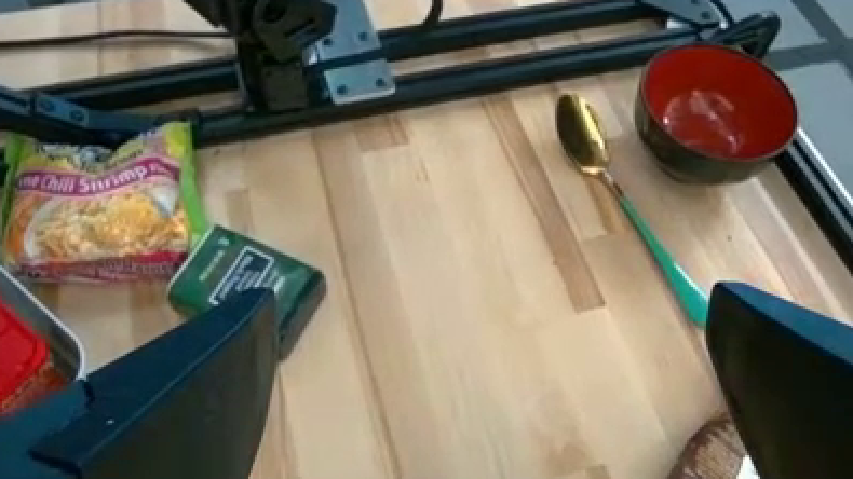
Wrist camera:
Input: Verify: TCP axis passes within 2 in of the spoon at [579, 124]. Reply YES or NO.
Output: NO
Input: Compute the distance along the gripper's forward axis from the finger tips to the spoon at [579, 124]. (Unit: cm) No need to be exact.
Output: 43 cm in the pointing direction.
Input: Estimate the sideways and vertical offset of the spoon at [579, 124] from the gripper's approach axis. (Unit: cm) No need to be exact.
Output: Aligning the claw with the spoon at [579, 124] in the gripper frame takes 9 cm to the right and 8 cm down.
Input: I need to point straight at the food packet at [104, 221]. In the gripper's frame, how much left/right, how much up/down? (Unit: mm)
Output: Go 222 mm to the left and 108 mm down.
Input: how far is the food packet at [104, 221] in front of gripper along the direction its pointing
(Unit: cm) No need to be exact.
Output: The food packet at [104, 221]: 31 cm.
